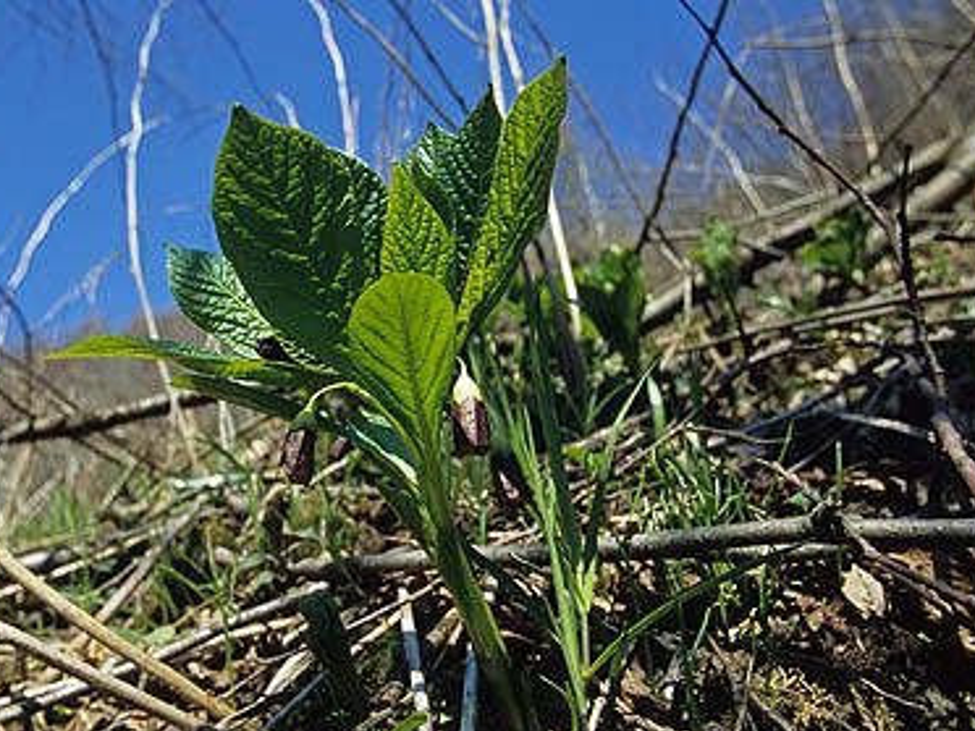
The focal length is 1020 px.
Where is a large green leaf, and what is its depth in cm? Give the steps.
Pixel: (515, 192)
Opposite edges: (465, 334), (559, 61)
Size in the image = √((559 - 465)² + (334 - 61)²) = 289 px
True size ≈ 7.0 cm
Distance from the camera = focal length × true size / size in the image = 1020 × 7.0 / 289 = 24.7 cm
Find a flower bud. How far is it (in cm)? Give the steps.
Pixel: (470, 417)
Opposite edges: (465, 368), (473, 454)
Size in the image = √((473 - 465)² + (454 - 368)²) = 86 px
True size ≈ 2.2 cm
Distance from the camera = focal length × true size / size in the image = 1020 × 2.2 / 86 = 26.1 cm
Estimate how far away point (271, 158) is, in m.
0.238
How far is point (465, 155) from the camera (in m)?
0.272
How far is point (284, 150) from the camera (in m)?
0.237
